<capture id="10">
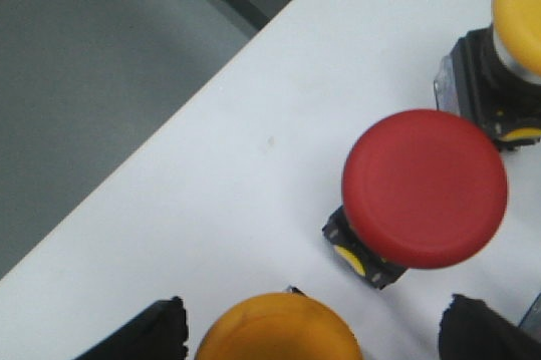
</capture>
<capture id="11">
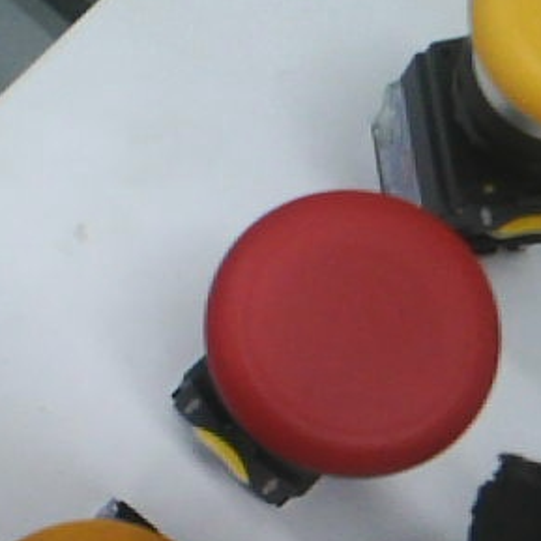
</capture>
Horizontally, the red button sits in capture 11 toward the right.
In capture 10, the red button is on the right.
